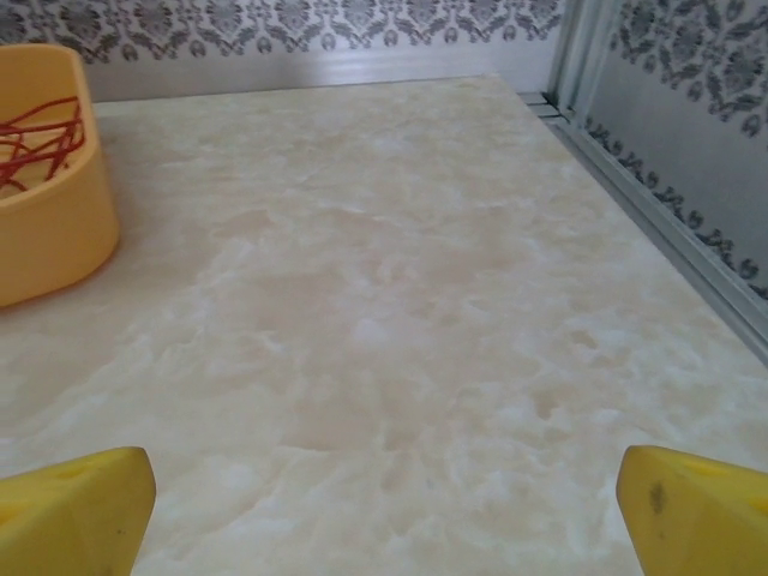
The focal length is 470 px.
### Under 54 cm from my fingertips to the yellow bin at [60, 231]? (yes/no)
yes

